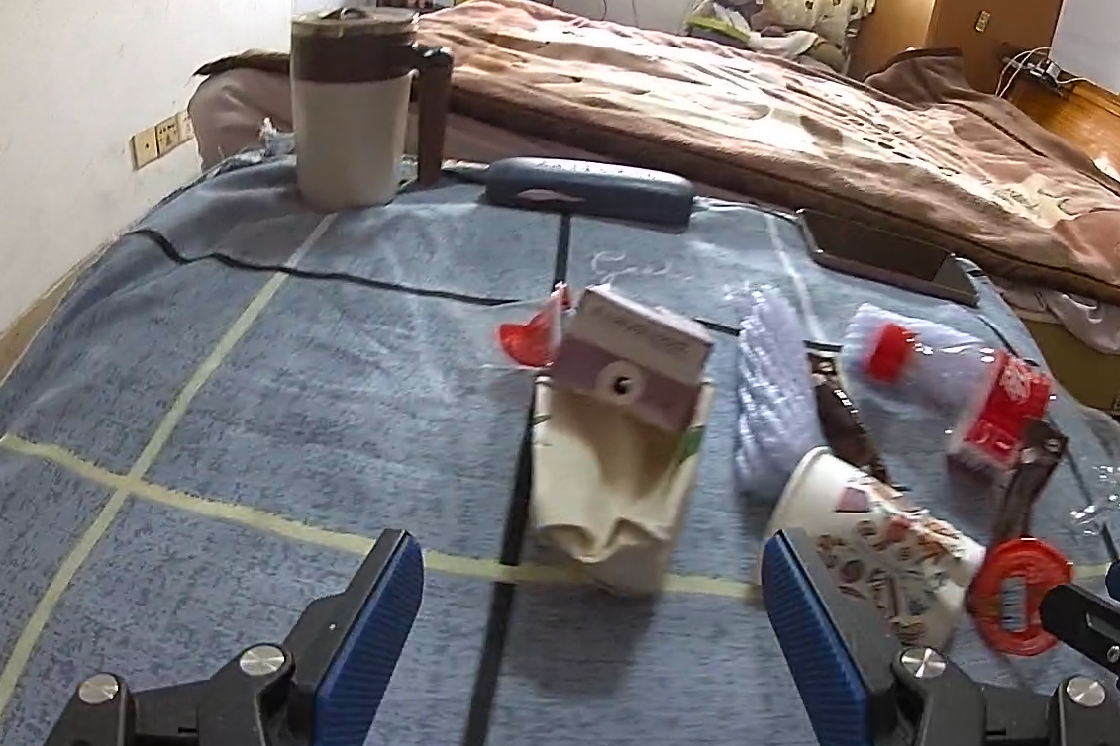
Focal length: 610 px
the small box at [634, 356] how wide
Roughly is fine. Write numbers in words.
Answer:
Five centimetres.
What distance separates the small box at [634, 356] from the phone at [843, 244]? Roughly is fine. Write numbers in words.
Answer:
Thirty centimetres.
what depth is the small box at [634, 356] at
Roughly is fine. Write numbers in words.
Answer:
Twenty-one centimetres.
Can you tell how far the phone at [843, 244] is from the camera? Roughly is fine. Write numbers in words.
Answer:
Forty-three centimetres.
